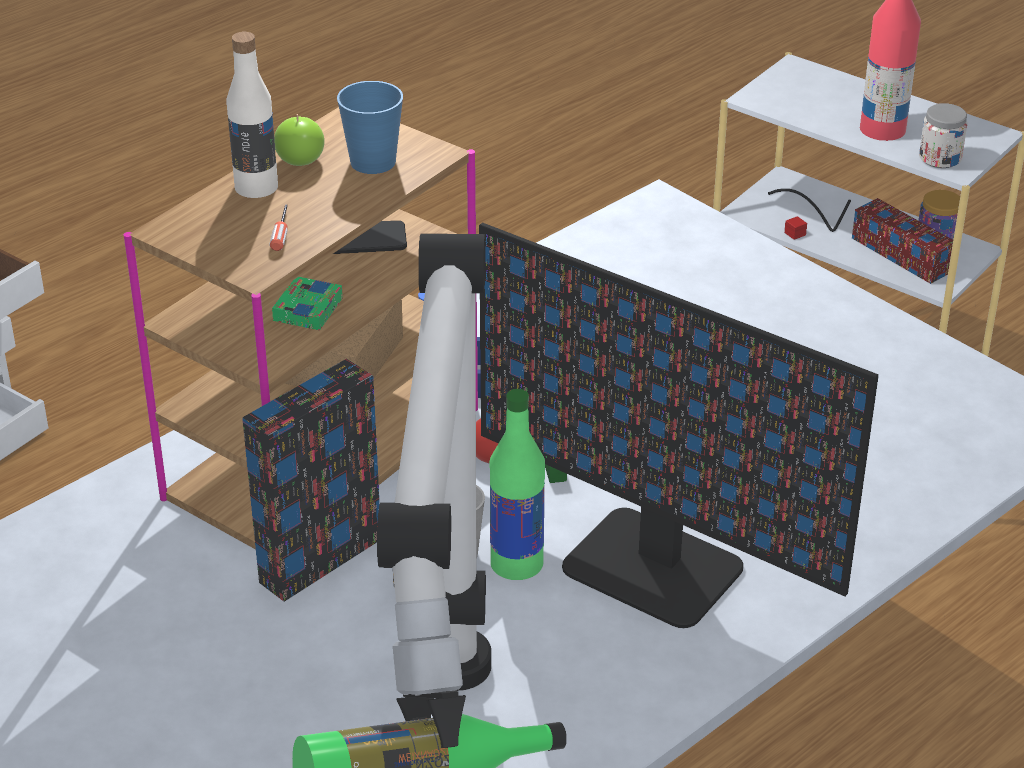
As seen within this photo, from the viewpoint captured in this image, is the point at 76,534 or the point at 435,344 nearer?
the point at 435,344

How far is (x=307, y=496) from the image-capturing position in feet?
9.059

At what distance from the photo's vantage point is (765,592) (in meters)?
2.845

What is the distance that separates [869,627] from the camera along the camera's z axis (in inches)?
155.62

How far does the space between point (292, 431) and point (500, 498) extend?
0.308 meters

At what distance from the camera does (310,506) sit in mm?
2776

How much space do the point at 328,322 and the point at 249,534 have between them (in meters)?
0.341

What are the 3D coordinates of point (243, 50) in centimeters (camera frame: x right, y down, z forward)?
(-35.3, -43.9, 266.9)

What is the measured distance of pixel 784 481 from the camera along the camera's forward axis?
2638 mm

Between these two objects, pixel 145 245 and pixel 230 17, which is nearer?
pixel 145 245

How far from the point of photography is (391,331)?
2.989 m

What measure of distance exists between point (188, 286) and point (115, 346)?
10.98 inches

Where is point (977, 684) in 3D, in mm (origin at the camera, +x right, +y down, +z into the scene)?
(880, 568, 3832)

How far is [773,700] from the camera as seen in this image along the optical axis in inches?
149.55

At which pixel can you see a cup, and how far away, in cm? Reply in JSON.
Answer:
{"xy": [371, 124], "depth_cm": 277.9}

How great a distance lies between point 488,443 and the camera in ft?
9.918

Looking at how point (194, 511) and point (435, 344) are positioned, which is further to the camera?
point (194, 511)

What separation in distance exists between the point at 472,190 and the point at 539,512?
48.0cm
